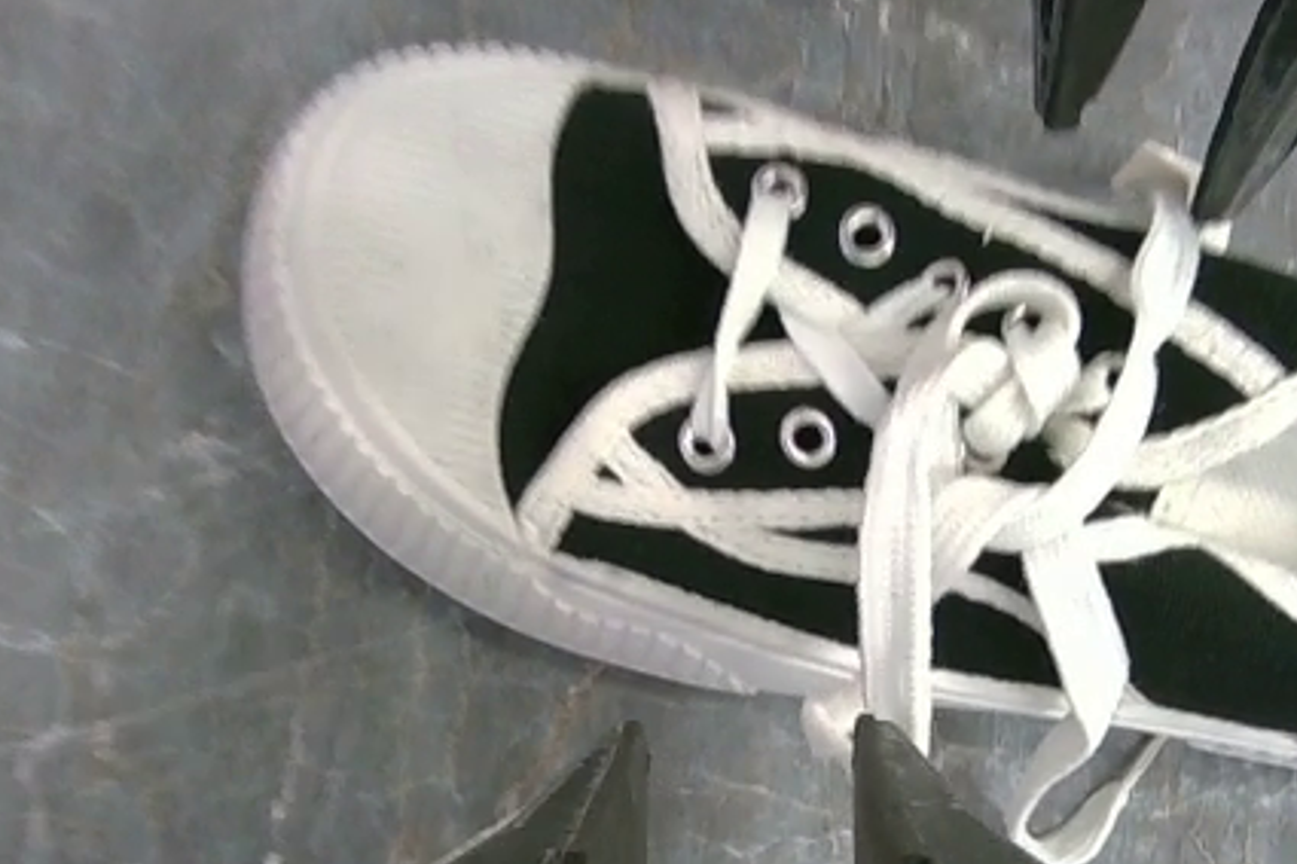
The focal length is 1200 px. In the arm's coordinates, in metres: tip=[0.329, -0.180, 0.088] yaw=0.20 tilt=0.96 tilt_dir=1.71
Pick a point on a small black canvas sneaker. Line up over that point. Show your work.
Small black canvas sneaker: at (727, 392)
Spot straight below the gripper: (718, 735)
Offset right in the image ~ 0.000 m
Offset up in the image ~ 0.054 m
Image right, in the arm's axes = (cos(yaw), sin(yaw)) = (cos(0.20), sin(0.20)) = (0.980, 0.199)
Image up, in the arm's axes = (-sin(yaw), cos(yaw)) = (-0.199, 0.980)
Move = offset right * image right + offset up * image up = 0.000 * (0.980, 0.199) + 0.054 * (-0.199, 0.980) = (-0.011, 0.053) m
New position = tip + move = (0.329, -0.180) + (-0.011, 0.053) = (0.318, -0.127) m
Length of the move = sqrt((-0.011)**2 + 0.053**2) = 0.054 m
Lined up before moving (within 0.02 m)? 0.054 >= 0.02, so no
